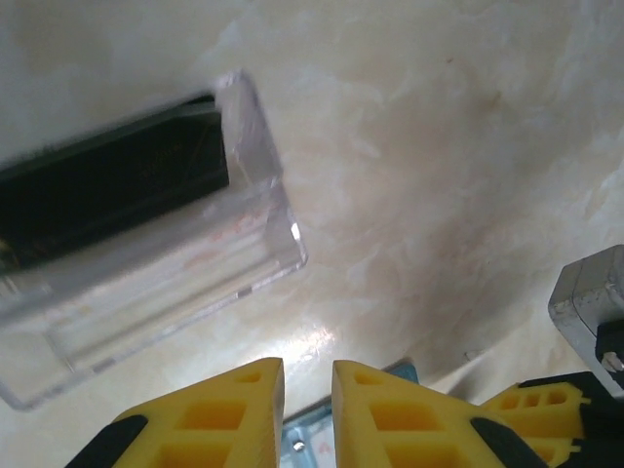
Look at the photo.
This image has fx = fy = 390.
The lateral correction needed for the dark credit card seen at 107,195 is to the left.
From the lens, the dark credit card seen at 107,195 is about 0.116 metres away.
